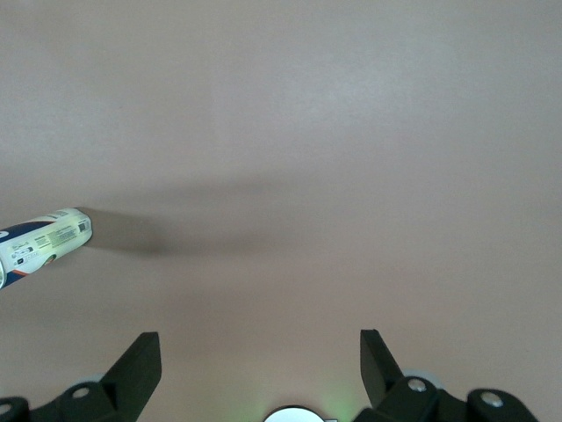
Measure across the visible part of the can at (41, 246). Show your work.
Actual span ~ 7.2 cm
Edges: (27, 220), (50, 262)
Span in pixels = sqrt((50 - 27)**2 + (262 - 220)**2) = 48 px
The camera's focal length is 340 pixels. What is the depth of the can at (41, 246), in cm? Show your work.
Depth = focal length * actual span / span in pixels = 340 * 7.2 / 48 = 51.0 cm
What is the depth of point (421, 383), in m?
0.101
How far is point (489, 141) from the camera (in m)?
0.570
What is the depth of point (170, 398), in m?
0.709
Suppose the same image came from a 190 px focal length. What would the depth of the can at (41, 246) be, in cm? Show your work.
Depth = focal length * actual span / span in pixels = 190 * 7.2 / 48 = 28.5 cm
